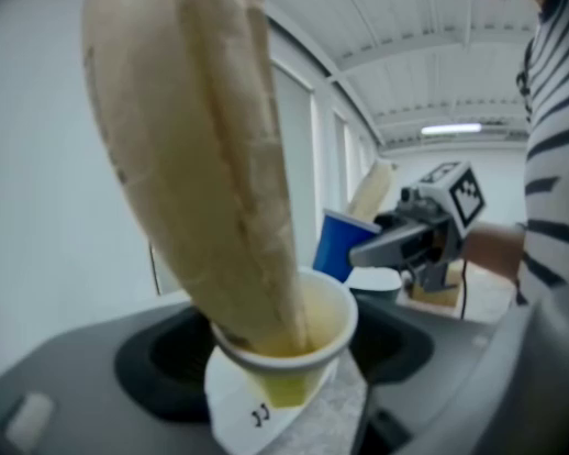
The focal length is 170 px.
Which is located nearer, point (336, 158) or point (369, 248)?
point (369, 248)

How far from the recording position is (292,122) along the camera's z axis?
1395 millimetres

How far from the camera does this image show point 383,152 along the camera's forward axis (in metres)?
3.526

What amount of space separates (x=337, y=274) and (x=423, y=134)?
4728 mm

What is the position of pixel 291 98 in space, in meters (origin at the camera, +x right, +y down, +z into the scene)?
(0.079, -1.269, 1.364)

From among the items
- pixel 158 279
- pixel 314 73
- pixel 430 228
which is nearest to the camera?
pixel 430 228

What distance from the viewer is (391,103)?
6.786 feet

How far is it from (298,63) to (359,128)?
1.771m

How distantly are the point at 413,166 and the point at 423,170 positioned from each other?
0.258 m

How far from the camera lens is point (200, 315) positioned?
0.215ft

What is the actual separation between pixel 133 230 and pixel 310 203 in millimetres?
1480

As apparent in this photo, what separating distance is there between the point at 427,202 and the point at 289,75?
6.187 feet

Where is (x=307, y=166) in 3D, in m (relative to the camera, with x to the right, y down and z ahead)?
(0.232, -0.619, 1.610)

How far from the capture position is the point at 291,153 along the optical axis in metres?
1.416

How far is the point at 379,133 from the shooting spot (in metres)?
2.859

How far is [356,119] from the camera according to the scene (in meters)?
2.309

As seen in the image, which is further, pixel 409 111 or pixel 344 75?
pixel 409 111

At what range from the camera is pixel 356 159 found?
7.793 feet

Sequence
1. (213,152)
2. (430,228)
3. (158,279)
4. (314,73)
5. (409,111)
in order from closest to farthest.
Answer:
(213,152)
(430,228)
(158,279)
(314,73)
(409,111)

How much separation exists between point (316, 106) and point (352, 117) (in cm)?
96.6

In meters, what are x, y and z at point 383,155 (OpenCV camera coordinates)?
(2.521, -1.781, 3.611)

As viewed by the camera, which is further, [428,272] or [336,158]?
[336,158]

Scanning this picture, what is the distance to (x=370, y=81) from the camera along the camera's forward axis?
1633 mm
